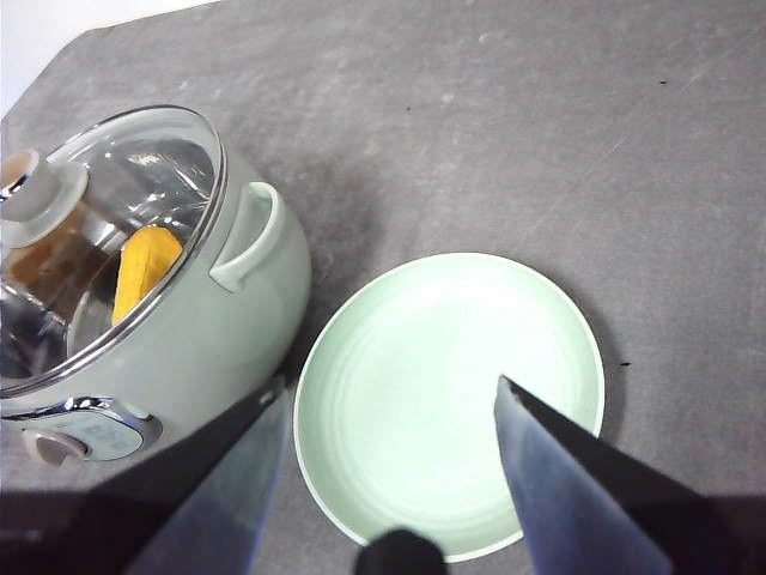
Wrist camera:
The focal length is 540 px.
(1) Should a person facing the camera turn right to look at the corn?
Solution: Yes
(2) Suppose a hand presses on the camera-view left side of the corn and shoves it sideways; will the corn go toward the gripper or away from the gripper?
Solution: Toward the gripper
